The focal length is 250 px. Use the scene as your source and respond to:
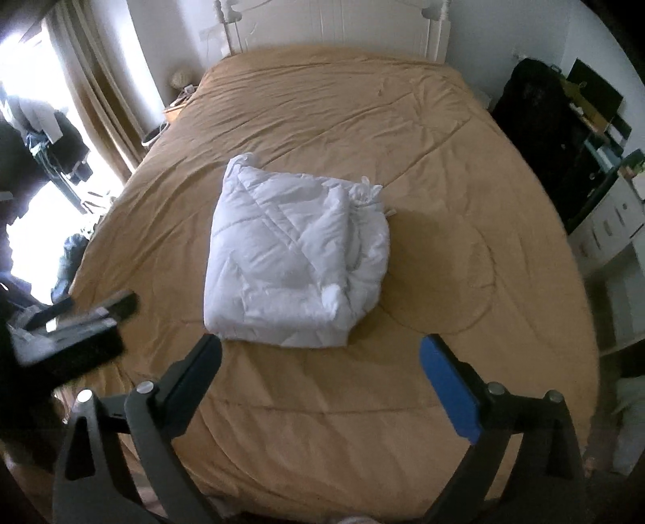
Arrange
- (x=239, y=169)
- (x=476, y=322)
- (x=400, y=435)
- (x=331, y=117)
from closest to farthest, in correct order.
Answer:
(x=400, y=435), (x=476, y=322), (x=239, y=169), (x=331, y=117)

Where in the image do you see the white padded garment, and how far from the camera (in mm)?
(290, 258), 364 mm

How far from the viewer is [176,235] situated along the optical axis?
542 mm

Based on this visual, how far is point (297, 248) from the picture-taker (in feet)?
1.215

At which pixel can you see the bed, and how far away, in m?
[403,121], 0.699 m

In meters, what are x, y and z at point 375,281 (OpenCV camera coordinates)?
(0.092, 0.022, 0.373)

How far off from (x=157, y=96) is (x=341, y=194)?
175.5 centimetres

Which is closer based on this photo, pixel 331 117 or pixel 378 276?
pixel 378 276

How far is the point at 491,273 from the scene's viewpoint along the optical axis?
0.435 metres

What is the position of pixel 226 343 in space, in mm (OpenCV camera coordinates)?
(-162, 140, 417)

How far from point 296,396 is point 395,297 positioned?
247 mm

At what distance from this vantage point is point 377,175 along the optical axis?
0.576 m

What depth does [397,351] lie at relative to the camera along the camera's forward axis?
0.392 metres

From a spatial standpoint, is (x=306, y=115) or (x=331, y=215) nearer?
(x=331, y=215)

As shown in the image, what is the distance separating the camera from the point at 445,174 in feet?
1.854

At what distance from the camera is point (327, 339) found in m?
0.387

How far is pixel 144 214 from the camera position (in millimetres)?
585

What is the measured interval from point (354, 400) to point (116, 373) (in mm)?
522

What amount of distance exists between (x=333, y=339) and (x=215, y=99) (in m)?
1.168
